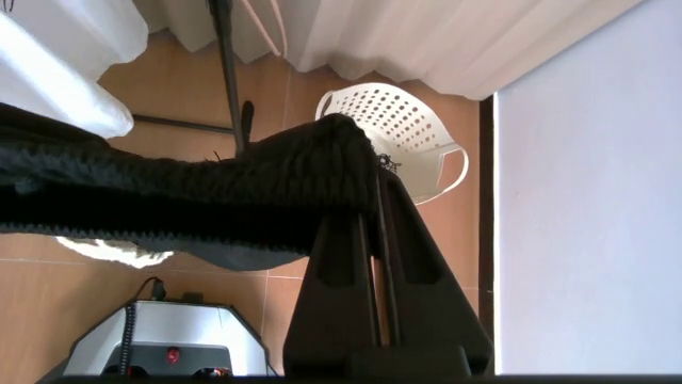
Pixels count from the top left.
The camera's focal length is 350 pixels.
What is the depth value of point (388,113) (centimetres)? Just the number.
119.8
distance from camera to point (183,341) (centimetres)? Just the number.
87.6
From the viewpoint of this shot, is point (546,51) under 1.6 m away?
Yes.
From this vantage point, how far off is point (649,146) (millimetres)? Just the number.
832
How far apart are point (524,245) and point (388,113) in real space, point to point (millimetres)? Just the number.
652
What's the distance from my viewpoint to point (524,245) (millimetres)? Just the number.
1182
